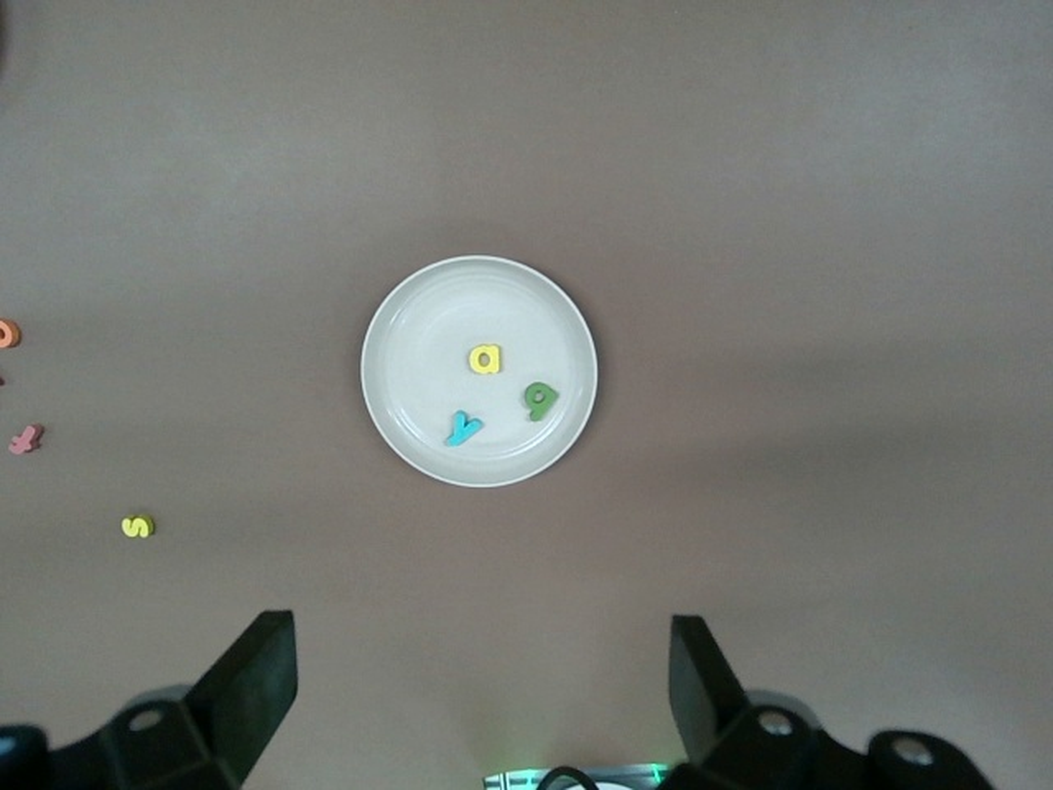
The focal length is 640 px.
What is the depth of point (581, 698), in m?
0.646
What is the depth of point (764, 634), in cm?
62.3
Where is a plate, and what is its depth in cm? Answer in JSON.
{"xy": [481, 374], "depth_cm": 55.5}
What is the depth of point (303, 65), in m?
0.502
